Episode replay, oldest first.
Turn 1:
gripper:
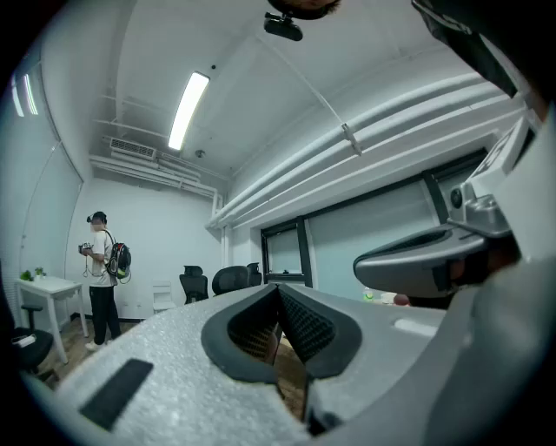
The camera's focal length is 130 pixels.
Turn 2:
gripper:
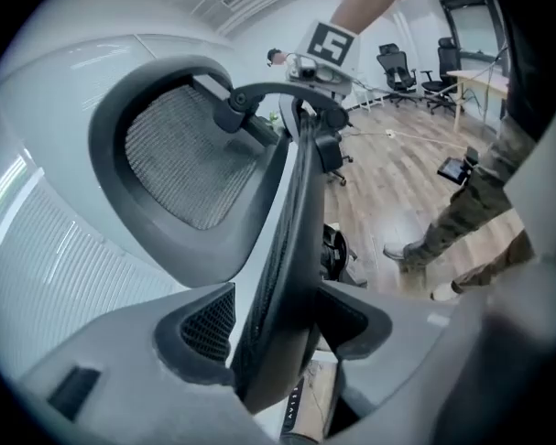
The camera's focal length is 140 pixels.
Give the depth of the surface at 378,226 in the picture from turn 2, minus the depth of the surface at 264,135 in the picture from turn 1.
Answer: -3.7 feet.
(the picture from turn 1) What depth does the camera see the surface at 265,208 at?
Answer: 6.7 feet.
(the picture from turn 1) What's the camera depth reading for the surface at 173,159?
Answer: 6.7 feet.
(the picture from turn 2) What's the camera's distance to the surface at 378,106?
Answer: 6.1 feet.
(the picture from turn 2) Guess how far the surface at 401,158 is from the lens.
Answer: 3.6 feet.
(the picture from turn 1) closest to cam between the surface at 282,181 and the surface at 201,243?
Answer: The surface at 282,181.
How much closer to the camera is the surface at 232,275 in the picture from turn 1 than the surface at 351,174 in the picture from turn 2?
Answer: 2.5 feet.
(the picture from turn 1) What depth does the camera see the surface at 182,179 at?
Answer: 7.1 feet.
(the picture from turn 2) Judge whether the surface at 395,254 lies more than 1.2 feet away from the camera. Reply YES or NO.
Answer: YES.
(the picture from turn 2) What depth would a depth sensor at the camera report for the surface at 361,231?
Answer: 3.3 feet.
